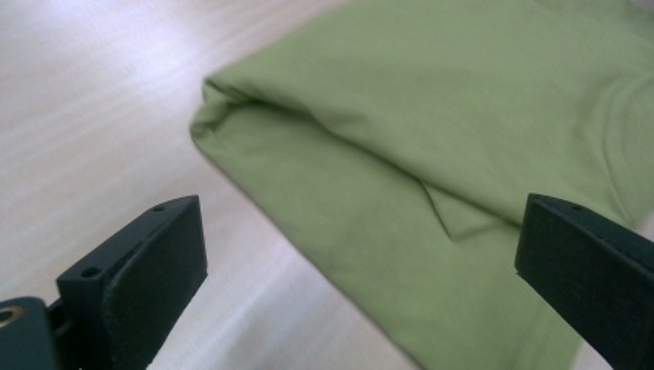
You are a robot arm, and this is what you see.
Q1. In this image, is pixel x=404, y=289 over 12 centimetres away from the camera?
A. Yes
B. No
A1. A

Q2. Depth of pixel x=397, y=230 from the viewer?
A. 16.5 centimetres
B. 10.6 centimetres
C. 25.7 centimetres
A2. A

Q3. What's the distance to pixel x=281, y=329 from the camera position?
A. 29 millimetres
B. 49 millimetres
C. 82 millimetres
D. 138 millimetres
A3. D

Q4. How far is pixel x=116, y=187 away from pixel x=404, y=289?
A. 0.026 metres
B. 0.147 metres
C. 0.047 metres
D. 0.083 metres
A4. B

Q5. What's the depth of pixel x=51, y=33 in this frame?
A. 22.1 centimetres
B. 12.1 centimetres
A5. A

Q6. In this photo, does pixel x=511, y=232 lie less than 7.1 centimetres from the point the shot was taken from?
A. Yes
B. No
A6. B

